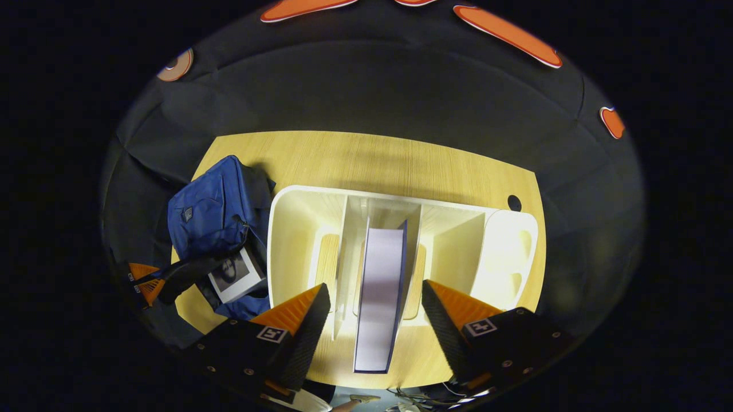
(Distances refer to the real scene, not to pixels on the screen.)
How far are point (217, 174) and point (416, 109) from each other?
423mm

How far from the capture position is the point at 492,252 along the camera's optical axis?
183 millimetres

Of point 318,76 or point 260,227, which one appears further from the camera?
point 260,227

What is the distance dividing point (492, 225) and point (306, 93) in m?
0.381

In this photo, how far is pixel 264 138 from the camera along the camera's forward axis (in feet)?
1.415

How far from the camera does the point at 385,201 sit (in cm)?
19.2

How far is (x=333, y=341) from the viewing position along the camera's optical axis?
0.298 m

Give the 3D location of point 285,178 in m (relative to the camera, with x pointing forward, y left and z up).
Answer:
(0.401, 0.193, 0.087)

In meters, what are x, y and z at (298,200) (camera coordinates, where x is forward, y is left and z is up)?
(0.213, 0.084, 0.015)

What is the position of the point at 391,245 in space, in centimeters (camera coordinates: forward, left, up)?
(12.7, -1.7, -2.7)

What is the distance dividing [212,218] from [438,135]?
533 millimetres

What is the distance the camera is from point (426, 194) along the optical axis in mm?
387

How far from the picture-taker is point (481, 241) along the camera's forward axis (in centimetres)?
18.4

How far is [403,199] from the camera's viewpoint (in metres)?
0.186

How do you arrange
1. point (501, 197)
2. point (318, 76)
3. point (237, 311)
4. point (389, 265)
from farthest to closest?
1. point (501, 197)
2. point (237, 311)
3. point (318, 76)
4. point (389, 265)

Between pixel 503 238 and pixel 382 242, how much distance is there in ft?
0.554

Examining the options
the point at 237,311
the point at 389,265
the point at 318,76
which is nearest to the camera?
the point at 389,265

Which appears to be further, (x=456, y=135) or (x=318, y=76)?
(x=456, y=135)

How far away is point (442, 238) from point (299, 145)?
1.347ft

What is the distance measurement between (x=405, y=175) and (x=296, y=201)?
264mm

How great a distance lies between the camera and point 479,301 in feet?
0.301

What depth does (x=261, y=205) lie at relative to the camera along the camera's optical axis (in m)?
0.318
